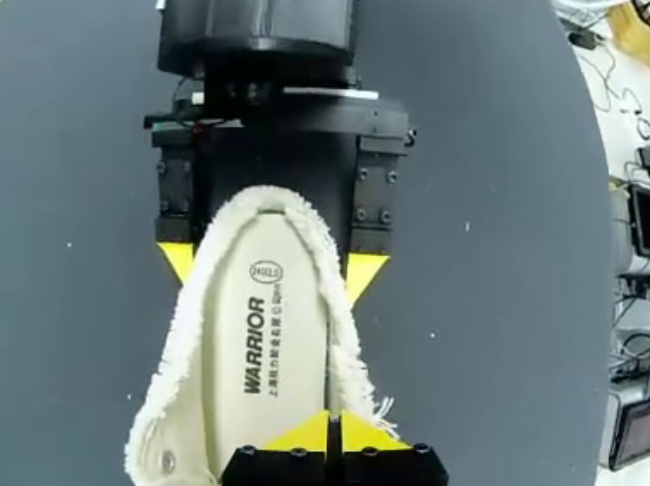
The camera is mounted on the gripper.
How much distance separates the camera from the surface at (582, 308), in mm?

Around 215 millimetres.

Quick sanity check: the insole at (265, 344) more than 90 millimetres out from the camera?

Yes.

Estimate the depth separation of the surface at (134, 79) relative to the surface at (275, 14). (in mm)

Around 144 millimetres.

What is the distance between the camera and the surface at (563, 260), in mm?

Around 220 millimetres.

